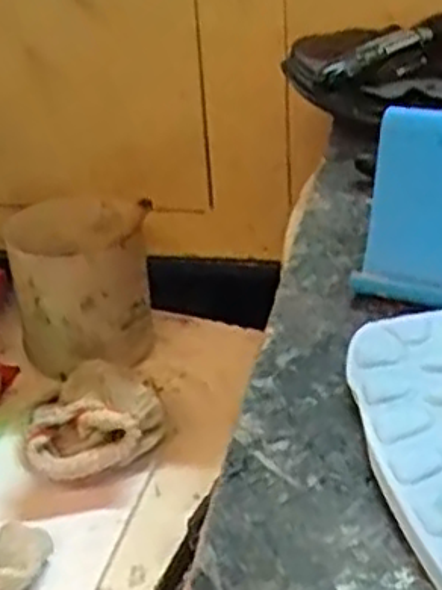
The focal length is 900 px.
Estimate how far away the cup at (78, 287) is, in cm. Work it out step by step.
Opposite edges: (63, 197), (63, 377)
Real size ≈ 12.8 cm
Size in the image = 377 − 197 = 180 px
Depth = focal length × real size / size in the image = 900 × 12.8 / 180 = 64.0 cm
